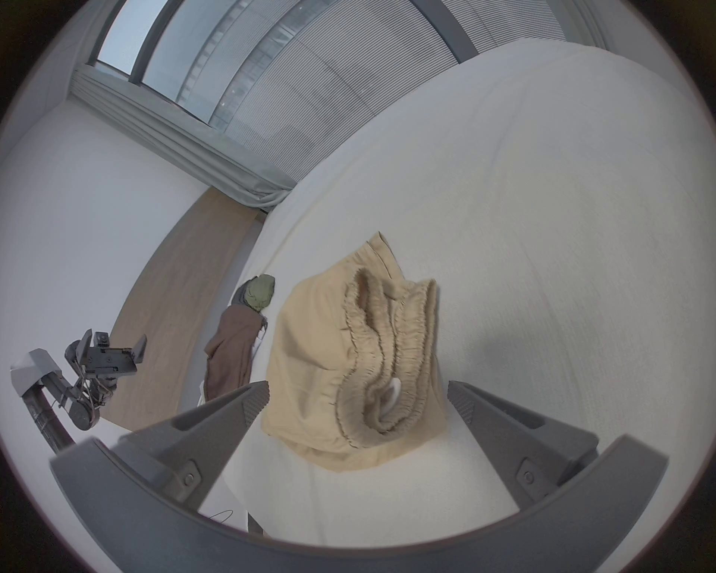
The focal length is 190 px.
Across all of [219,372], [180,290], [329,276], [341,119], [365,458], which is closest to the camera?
[365,458]

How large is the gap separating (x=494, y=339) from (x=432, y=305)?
2.39 inches

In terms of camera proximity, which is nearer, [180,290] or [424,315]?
[424,315]

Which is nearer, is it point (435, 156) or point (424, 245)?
point (424, 245)

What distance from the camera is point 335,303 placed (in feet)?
0.728

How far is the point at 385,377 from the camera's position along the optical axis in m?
0.150

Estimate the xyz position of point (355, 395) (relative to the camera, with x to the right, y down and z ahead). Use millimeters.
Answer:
(-1, 81, 133)

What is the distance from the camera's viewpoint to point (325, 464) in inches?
6.51

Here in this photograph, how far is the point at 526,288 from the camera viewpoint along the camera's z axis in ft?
0.396

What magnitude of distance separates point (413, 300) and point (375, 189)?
0.278 meters

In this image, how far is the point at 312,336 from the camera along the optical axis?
0.791ft

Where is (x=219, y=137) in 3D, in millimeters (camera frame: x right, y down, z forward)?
(-824, -895, 819)

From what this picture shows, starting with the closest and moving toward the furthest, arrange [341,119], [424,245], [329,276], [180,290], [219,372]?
[424,245]
[329,276]
[219,372]
[180,290]
[341,119]

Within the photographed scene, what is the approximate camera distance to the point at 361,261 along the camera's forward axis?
26.7cm

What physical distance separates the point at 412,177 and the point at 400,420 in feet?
1.101

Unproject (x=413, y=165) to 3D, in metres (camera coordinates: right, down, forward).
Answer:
(0.104, -0.222, 0.309)

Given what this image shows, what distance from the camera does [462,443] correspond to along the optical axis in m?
0.104

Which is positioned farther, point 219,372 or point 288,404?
point 219,372

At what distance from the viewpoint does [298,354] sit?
0.225 m

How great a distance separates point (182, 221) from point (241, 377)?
1.042 metres

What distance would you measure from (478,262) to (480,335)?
67mm

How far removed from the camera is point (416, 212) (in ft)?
0.808

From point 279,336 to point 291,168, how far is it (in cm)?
129.9
